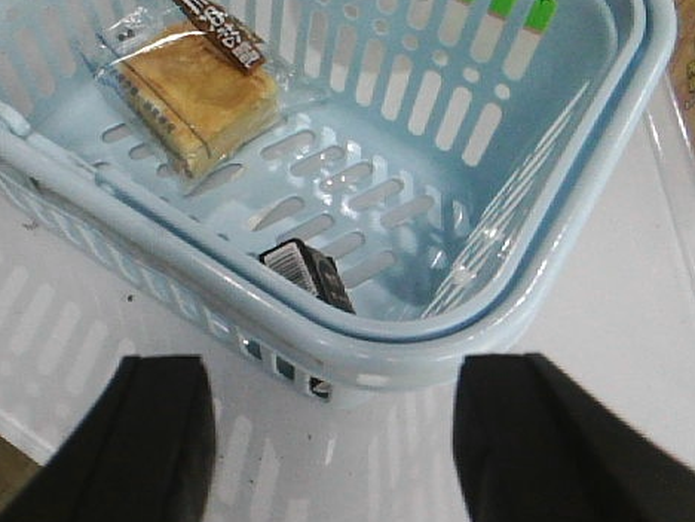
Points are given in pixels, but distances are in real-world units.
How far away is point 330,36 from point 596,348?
0.776ft

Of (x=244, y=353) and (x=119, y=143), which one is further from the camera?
(x=119, y=143)

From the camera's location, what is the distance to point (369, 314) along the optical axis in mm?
417

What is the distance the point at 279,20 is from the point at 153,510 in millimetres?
397

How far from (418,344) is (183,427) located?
13.3 centimetres

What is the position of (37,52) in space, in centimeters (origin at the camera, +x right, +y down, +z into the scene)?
(-17.7, -11.8, 40.6)

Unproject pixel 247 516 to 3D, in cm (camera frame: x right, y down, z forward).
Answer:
(-5.0, 12.6, 37.2)

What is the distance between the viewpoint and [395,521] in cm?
37.9

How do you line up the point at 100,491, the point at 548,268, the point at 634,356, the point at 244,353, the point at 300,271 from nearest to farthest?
the point at 100,491
the point at 548,268
the point at 300,271
the point at 244,353
the point at 634,356

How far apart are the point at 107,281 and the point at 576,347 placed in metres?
0.270

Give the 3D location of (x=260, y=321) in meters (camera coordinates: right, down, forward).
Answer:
(-0.026, 0.018, 0.221)

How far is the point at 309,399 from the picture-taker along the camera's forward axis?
39.6 centimetres

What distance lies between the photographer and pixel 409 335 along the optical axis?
220 mm

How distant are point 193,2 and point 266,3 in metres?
0.044

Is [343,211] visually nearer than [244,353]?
No

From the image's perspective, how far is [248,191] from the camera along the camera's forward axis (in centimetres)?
44.4

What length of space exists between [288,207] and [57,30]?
16.9 cm

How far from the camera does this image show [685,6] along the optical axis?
19.64 inches

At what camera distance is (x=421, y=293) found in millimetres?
426

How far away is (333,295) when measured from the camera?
0.373 metres

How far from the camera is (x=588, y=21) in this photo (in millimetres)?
322

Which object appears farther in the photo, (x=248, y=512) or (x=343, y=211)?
(x=343, y=211)

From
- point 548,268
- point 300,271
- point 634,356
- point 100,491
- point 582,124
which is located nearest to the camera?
point 100,491
